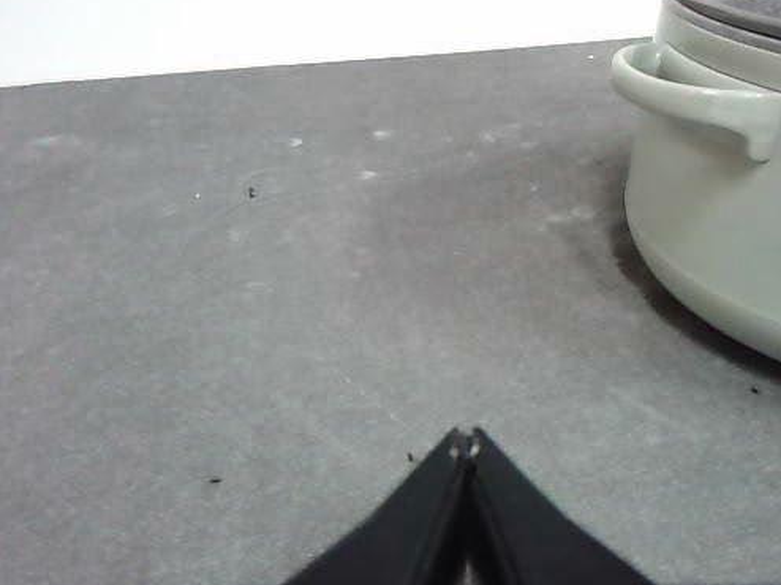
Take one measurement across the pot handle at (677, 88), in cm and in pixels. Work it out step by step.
True span ≈ 6.6 cm
Endpoints: (611, 61), (778, 131)
Span in the image = √((778 - 611)² + (131 - 61)²) = 181 px
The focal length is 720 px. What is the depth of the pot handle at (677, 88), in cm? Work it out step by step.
Depth = focal length × true span / span in the image = 720 × 6.6 / 181 = 26.3 cm
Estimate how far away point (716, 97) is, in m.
0.24
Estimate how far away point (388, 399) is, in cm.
29.9
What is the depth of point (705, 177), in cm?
27.9
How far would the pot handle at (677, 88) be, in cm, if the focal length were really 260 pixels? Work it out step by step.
Depth = focal length × true span / span in the image = 260 × 6.6 / 181 = 9.5 cm
